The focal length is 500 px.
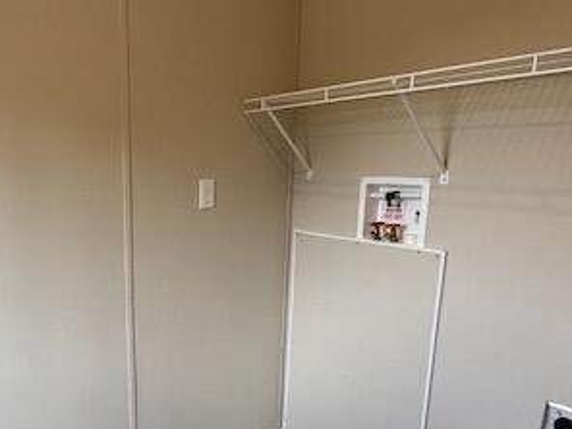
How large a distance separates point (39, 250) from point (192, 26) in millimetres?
1052

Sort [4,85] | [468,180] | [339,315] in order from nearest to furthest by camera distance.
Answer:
[4,85] → [468,180] → [339,315]

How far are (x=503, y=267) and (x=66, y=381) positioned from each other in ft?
5.14

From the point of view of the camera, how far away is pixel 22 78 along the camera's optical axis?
5.04 ft

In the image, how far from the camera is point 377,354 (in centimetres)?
216

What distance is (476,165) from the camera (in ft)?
6.14

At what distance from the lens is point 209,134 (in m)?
2.11

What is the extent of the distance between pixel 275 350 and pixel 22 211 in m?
1.44

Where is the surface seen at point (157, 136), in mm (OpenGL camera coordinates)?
(-511, 299, -1934)

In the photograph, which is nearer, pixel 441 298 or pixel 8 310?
pixel 8 310

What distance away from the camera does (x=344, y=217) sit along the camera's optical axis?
2.26 metres

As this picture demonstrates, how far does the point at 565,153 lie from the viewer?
67.0 inches

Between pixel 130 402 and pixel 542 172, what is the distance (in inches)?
64.8

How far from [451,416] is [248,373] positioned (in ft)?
2.94

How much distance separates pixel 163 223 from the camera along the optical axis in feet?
6.47

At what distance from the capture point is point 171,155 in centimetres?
198

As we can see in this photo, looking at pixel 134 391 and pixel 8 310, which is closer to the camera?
pixel 8 310

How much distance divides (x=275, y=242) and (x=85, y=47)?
120 centimetres

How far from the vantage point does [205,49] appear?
207cm

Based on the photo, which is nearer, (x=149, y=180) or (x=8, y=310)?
(x=8, y=310)

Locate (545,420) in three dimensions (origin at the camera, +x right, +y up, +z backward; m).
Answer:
(0.78, -0.66, -1.73)

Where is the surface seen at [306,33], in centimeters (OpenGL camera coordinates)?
(5, 77, -239)

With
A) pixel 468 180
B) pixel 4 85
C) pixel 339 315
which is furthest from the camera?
pixel 339 315
